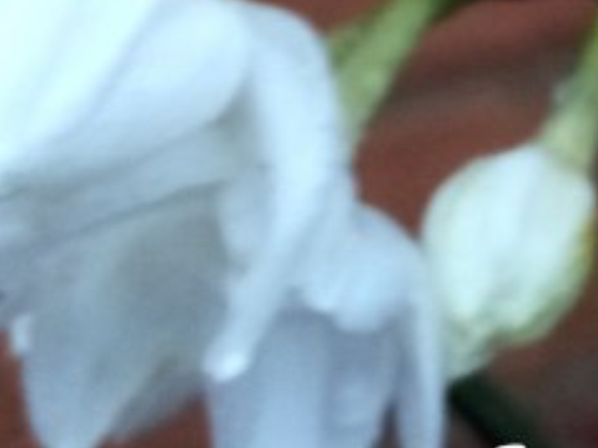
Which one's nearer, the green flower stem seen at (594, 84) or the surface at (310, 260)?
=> The surface at (310, 260)
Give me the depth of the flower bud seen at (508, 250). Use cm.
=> About 15.2 cm
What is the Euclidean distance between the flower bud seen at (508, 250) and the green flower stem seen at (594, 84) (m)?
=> About 0.014 m
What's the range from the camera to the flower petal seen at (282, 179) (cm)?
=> About 13.8 cm
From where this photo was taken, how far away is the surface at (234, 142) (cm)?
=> About 14.3 cm
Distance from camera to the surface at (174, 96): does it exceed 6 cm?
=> Yep
